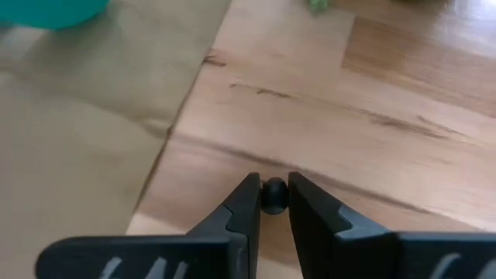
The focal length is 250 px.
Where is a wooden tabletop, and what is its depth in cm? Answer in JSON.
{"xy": [372, 101], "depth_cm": 12.8}
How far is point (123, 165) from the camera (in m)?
0.120
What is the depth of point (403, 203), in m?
0.120
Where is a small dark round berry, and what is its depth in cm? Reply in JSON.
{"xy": [273, 193], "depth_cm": 10.9}
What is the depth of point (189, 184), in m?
0.120
